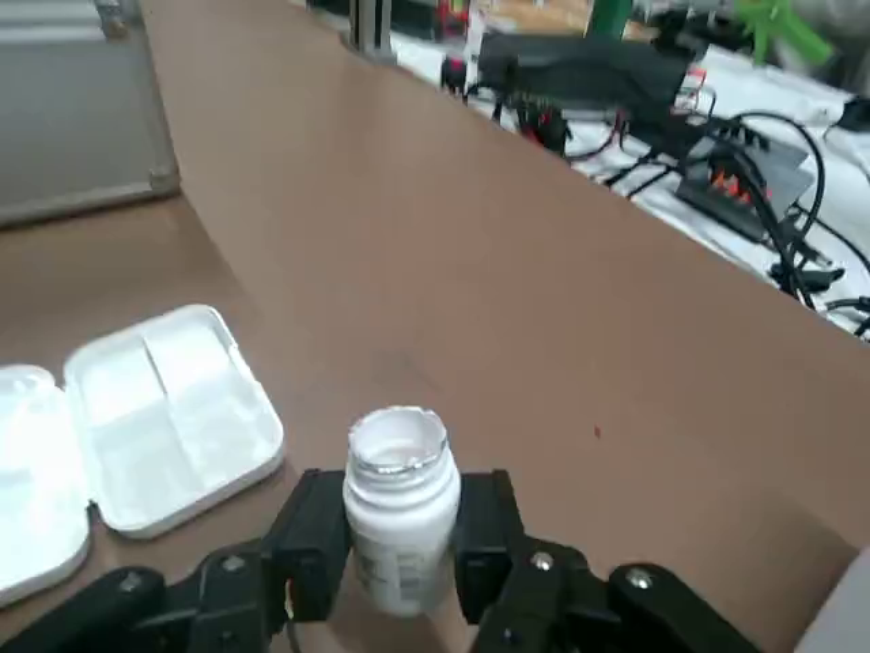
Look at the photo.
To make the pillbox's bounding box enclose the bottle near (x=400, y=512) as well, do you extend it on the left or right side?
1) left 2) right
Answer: 2
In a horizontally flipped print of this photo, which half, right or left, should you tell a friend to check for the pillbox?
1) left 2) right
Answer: 2
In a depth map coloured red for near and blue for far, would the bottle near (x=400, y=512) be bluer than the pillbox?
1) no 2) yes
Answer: 1
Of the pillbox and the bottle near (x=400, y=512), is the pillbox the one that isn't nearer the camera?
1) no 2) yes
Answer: 2
